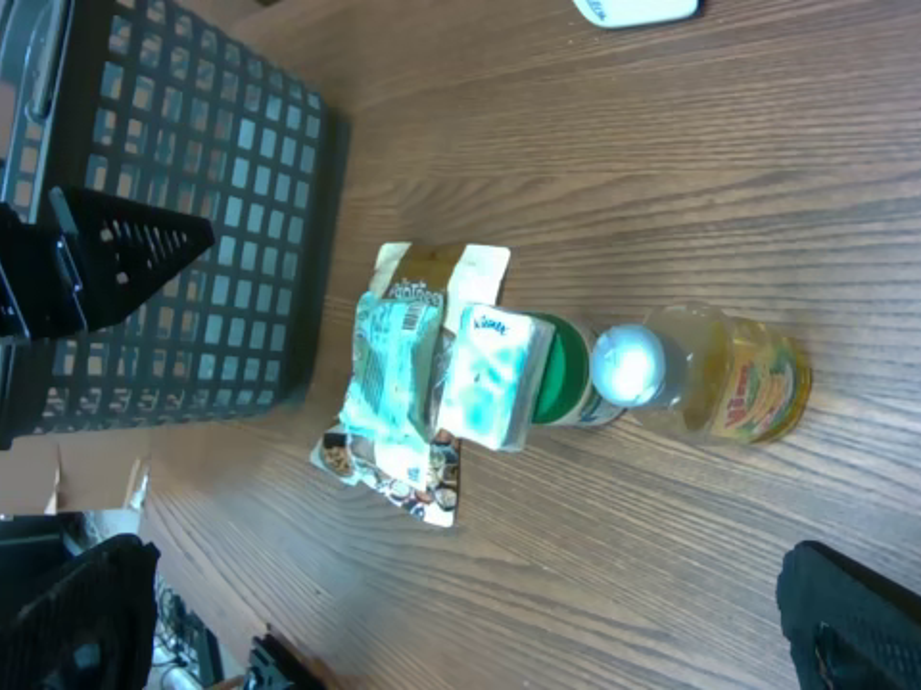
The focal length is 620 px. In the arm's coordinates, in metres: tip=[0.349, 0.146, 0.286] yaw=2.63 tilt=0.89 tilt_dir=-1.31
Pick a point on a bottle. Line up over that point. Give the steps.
Bottle: pixel (701, 370)
Spot straight below the gripper: (859, 485)
Offset right in the image: about -0.028 m
Offset up in the image: about 0.048 m
Image right, in the arm's axes = (cos(yaw), sin(yaw)) = (cos(2.63), sin(2.63)) = (-0.872, 0.490)
Image up, in the arm's axes = (-sin(yaw), cos(yaw)) = (-0.490, -0.872)
Move = offset right * image right + offset up * image up = -0.028 * (-0.872, 0.490) + 0.048 * (-0.490, -0.872) = (0.001, -0.056) m
Goal = tip + move = (0.349, 0.146) + (0.001, -0.056) = (0.350, 0.090) m
Length of the move = sqrt(0.001^2 + (-0.056)^2) = 0.056 m
Already lined up (within 0.02 m)? 0.056 >= 0.02, so no
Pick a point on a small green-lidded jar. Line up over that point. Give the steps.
Small green-lidded jar: pixel (572, 405)
Spot straight below the gripper: (859, 485)
Offset right in the image: about -0.132 m
Offset up in the image: about 0.042 m
Image right, in the arm's axes = (cos(yaw), sin(yaw)) = (cos(2.63), sin(2.63)) = (-0.872, 0.490)
Image up, in the arm's axes = (-sin(yaw), cos(yaw)) = (-0.490, -0.872)
Move = offset right * image right + offset up * image up = -0.132 * (-0.872, 0.490) + 0.042 * (-0.490, -0.872) = (0.095, -0.101) m
Goal = tip + move = (0.349, 0.146) + (0.095, -0.101) = (0.444, 0.045) m
Length of the move = sqrt(0.095^2 + (-0.101)^2) = 0.139 m
Already lined up (within 0.02 m)? 0.139 >= 0.02, so no
